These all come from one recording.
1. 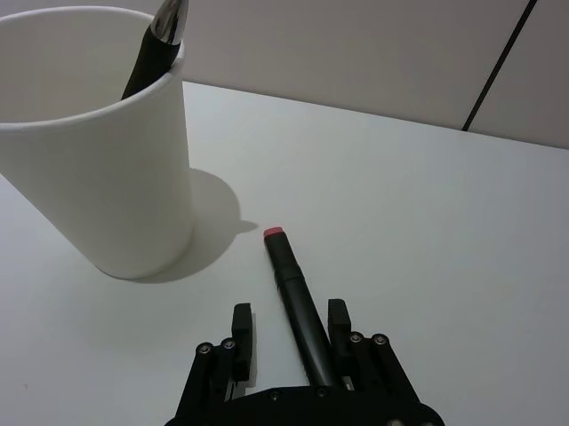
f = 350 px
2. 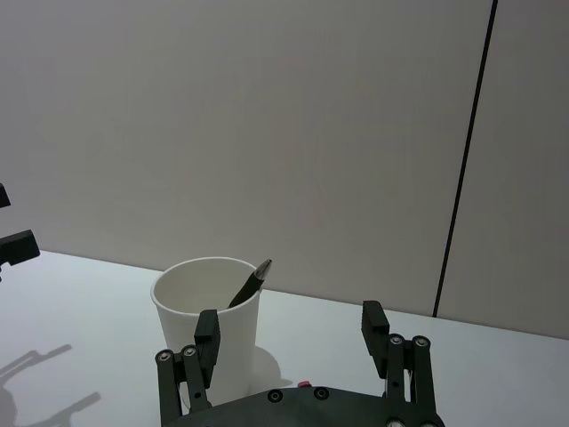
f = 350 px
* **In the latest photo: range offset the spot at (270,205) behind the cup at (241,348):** 15 cm
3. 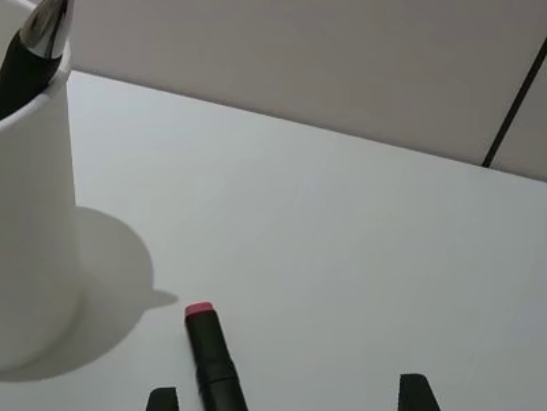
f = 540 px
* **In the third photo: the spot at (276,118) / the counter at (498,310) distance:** 17 cm
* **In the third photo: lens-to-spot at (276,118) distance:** 33 cm
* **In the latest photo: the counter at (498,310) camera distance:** 25 cm
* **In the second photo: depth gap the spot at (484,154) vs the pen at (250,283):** 7 cm
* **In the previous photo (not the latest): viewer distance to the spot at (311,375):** 34 cm
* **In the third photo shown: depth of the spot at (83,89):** 32 cm
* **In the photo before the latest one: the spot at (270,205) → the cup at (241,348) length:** 19 cm
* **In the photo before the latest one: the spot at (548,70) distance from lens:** 30 cm
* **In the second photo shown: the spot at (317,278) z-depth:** 45 cm
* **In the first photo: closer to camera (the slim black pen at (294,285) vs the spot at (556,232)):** the slim black pen at (294,285)
